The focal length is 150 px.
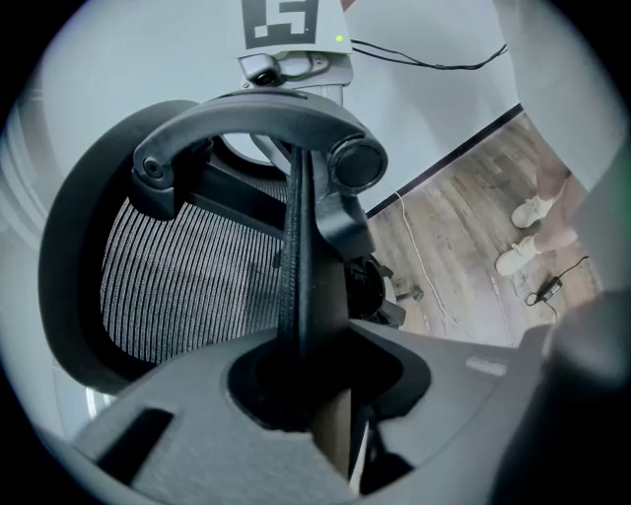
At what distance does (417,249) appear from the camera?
33.52 inches

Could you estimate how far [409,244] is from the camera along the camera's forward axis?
35.50 inches

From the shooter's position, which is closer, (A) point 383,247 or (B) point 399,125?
(B) point 399,125

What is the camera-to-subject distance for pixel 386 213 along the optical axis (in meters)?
1.09

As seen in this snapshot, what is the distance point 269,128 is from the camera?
2.46 inches

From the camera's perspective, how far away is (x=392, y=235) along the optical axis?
1.01m

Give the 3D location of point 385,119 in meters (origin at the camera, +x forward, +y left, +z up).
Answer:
(0.579, -0.347, 0.677)

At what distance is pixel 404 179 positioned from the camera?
89.9cm

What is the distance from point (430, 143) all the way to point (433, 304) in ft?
3.22

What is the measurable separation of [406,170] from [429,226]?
40.4cm

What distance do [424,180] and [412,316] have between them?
921mm

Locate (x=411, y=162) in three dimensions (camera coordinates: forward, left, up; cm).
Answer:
(79.2, -60.5, 57.9)

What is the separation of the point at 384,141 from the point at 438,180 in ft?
1.58

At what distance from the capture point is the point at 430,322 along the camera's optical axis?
0.69 meters

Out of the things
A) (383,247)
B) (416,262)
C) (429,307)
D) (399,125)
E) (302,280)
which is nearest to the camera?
(302,280)

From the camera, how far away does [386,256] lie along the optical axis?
1.02 meters

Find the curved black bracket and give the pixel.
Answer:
(259, 112)

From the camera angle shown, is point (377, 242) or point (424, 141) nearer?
point (424, 141)
